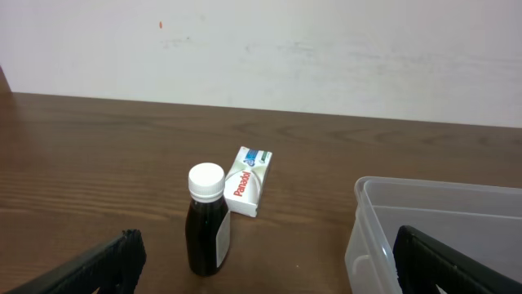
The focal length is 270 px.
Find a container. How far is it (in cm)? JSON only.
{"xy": [468, 215], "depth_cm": 26.6}
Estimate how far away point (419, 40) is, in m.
0.53
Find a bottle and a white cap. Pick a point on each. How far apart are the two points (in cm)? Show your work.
Bottle: pixel (207, 224), depth ≈ 22.4 cm
White cap: pixel (205, 174), depth ≈ 21.9 cm
Gap in the image plane ≈ 4.3 cm
Depth gap = 22.4 - 21.9 = 0.5 cm
Straight-line distance = sqrt(gap in the image plane^2 + depth gap^2) = sqrt(4.3^2 + 0.5^2) = 4.3 cm
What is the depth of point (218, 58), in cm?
55.7
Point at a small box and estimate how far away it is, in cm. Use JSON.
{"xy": [249, 170], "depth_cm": 36.7}
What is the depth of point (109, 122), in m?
0.52
